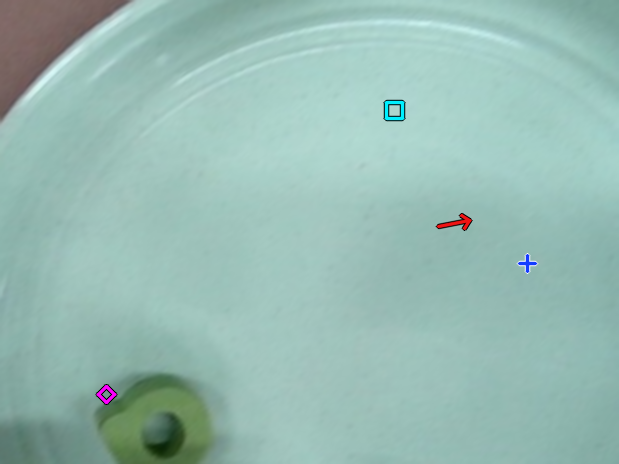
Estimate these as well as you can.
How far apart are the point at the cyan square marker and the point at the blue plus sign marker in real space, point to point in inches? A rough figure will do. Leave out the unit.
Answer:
2
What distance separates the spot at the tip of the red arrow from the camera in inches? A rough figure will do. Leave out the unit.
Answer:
7
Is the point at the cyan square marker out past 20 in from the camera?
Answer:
No
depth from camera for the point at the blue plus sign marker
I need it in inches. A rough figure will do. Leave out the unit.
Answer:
7
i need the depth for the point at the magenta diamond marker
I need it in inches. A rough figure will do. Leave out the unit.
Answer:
7
